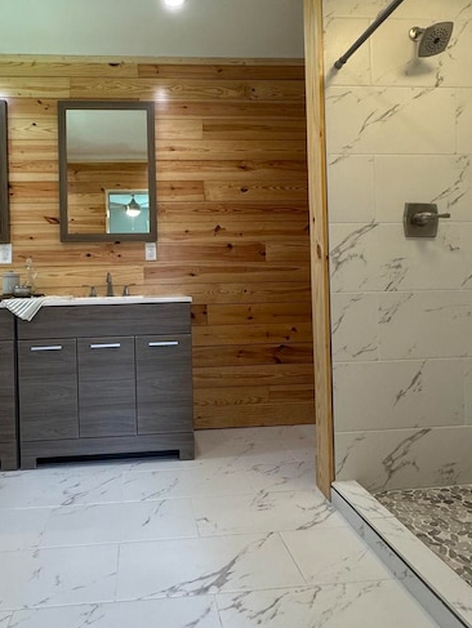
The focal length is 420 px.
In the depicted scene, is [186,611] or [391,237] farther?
[391,237]

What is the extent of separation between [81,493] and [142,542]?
509 millimetres

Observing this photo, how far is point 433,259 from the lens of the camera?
6.90ft

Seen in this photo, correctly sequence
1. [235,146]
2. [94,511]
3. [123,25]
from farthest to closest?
1. [235,146]
2. [123,25]
3. [94,511]

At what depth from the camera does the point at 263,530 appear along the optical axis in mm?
1777

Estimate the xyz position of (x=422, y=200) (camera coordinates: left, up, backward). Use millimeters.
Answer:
(-838, 546, -2057)

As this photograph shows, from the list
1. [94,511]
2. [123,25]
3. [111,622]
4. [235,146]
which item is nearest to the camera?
[111,622]

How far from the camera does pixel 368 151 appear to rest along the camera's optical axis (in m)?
1.97

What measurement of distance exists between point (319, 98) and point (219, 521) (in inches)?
74.7

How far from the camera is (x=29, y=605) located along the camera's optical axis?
1292 millimetres

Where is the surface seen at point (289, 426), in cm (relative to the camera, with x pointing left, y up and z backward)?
(-32, -74, -304)

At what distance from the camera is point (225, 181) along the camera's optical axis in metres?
2.83

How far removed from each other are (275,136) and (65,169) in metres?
1.47

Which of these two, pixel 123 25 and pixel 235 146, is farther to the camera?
pixel 235 146

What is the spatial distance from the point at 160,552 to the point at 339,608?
61 centimetres

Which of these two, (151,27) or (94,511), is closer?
(94,511)

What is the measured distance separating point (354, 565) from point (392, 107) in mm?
1882

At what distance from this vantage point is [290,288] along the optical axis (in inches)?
119

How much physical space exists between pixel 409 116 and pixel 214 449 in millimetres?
2050

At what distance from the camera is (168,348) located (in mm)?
2356

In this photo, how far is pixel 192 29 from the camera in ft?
7.71

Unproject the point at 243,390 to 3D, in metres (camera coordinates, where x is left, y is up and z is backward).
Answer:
(-0.01, -0.50, -2.97)

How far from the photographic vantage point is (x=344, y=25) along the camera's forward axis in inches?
74.5
